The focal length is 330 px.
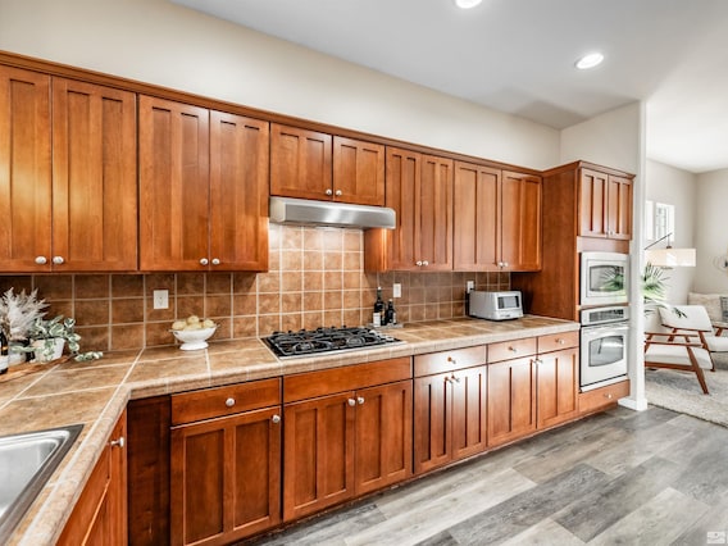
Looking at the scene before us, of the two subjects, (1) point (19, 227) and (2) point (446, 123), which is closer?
(1) point (19, 227)

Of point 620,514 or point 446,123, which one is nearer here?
point 620,514

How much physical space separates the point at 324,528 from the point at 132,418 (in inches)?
46.8

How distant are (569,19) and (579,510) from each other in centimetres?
302

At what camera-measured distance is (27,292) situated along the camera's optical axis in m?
1.67

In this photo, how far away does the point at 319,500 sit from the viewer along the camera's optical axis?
5.90ft

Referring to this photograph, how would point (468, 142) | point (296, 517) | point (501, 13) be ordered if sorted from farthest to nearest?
point (468, 142), point (501, 13), point (296, 517)

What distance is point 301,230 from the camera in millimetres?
2410

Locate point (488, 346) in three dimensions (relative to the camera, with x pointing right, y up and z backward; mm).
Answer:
(891, -531, -2429)

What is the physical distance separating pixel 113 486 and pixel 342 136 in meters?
2.13

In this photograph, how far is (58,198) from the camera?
4.86ft

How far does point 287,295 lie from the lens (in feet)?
7.76

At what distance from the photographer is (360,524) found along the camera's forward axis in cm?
184

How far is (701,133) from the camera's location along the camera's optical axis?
435 cm

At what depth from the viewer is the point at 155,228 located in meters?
1.68

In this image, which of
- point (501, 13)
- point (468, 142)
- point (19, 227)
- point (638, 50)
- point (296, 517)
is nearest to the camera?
point (19, 227)

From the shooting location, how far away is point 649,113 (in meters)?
3.66

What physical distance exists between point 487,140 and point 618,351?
7.86ft

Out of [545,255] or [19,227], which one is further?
[545,255]

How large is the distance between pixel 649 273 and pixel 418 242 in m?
4.35

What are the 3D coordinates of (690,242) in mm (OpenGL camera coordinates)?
(5664, 522, -6064)

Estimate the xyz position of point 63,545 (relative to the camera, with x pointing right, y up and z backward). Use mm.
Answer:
(-675, -611, -710)

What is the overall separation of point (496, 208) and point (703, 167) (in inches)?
214
